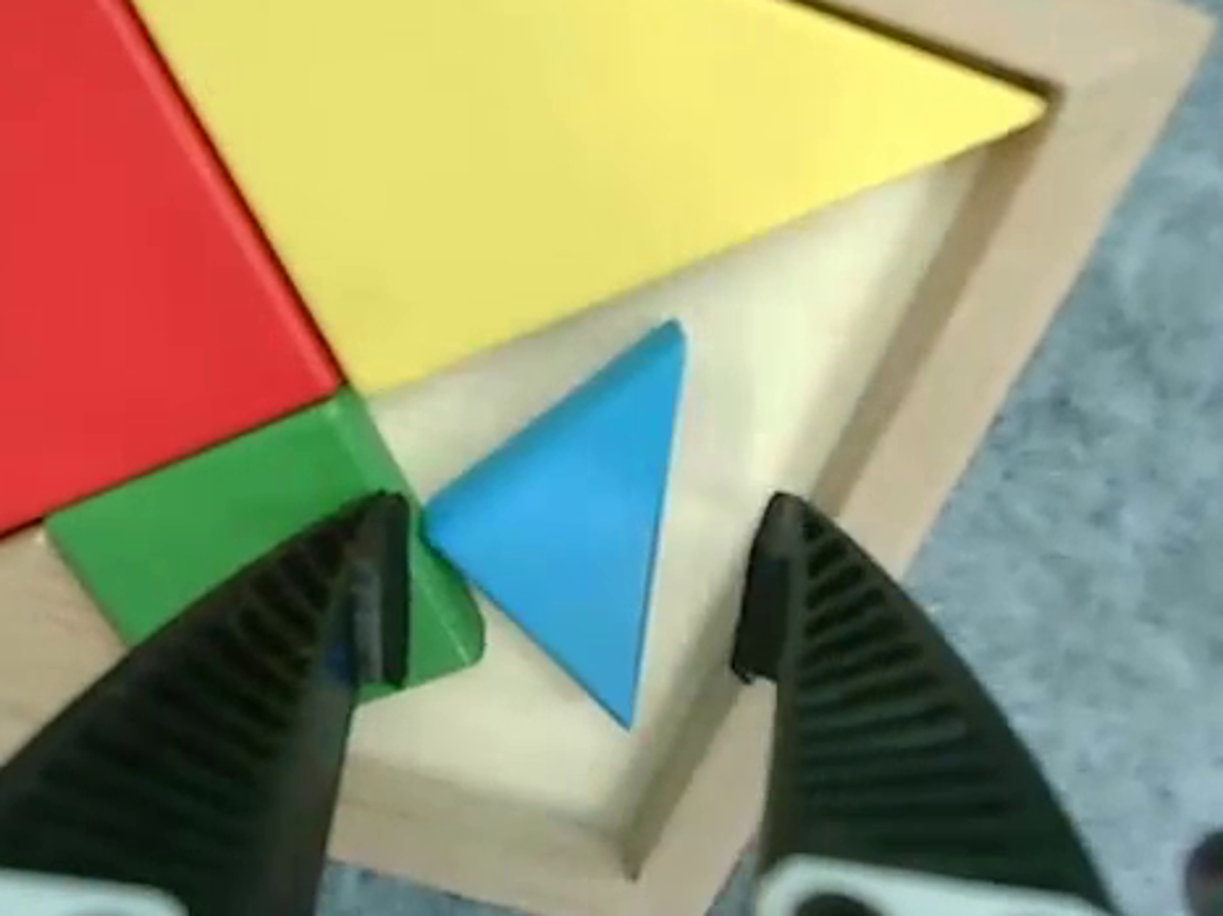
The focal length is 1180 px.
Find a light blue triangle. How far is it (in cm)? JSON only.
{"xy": [573, 465], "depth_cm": 12.1}
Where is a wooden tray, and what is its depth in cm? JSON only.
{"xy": [1093, 127], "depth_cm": 10.8}
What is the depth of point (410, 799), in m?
0.144
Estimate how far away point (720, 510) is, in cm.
13.1
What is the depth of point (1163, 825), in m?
0.149
